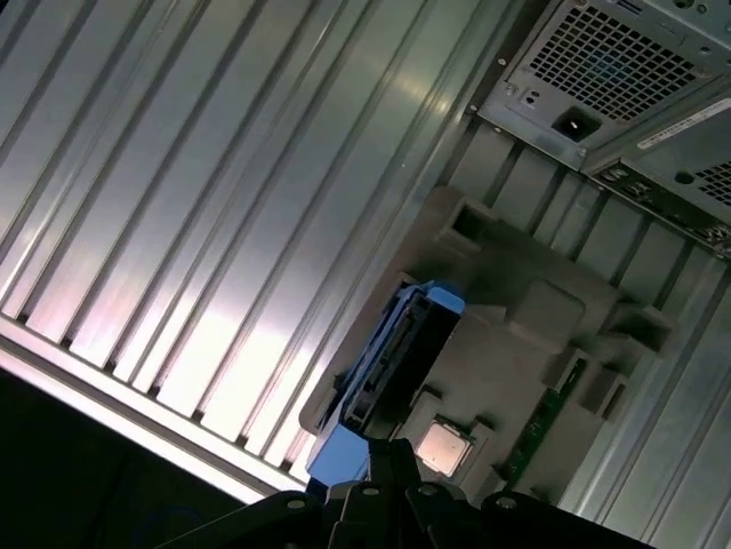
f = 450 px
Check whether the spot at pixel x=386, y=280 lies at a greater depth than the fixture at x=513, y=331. yes
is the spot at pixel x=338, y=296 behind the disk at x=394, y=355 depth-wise yes
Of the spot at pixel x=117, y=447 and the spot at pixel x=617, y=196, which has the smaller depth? Checking the spot at pixel x=117, y=447 against the spot at pixel x=617, y=196, the one with less depth is the spot at pixel x=617, y=196.
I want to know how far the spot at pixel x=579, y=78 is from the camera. Along the camera's viewing axis, the spot at pixel x=579, y=78 is 27.3 cm out.
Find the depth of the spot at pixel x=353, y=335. In camera coordinates, the spot at pixel x=353, y=335 has a depth of 34.8 cm.
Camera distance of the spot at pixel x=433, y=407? The spot at pixel x=433, y=407 is at a depth of 33.9 cm.
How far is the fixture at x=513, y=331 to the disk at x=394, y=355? The fixture at x=513, y=331 and the disk at x=394, y=355 sit about 6.0 cm from each other.
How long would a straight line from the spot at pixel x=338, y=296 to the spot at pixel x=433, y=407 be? In the real scene, the spot at pixel x=338, y=296 and the spot at pixel x=433, y=407 are separated by 11.1 cm, point to point.
